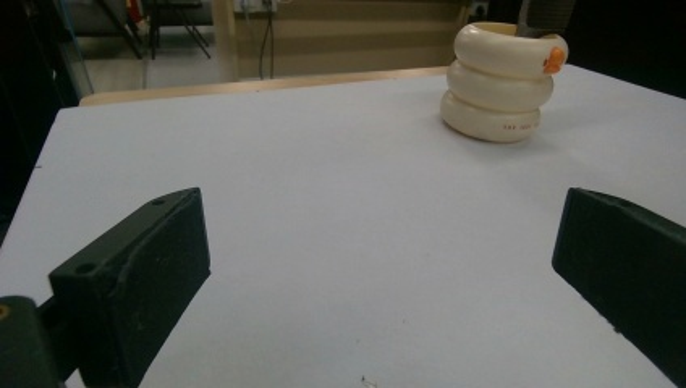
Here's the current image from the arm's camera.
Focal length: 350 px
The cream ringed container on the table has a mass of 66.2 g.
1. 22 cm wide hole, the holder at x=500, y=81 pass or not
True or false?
True
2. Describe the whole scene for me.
Two dark gripper jaws are open over a mostly empty white tabletop. A cream container shaped like stacked rings, with a small orange detail and something dark in its top, stands near the far right edge. Behind the table are a wooden-coloured panel, some cables and dark furniture legs.
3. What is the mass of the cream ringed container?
The cream ringed container has a mass of 66.2 g.
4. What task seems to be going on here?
Possibly reaching for something on the table
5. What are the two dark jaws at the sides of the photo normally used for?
Gripping and picking up objects
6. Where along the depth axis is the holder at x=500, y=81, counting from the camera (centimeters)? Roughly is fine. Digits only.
32
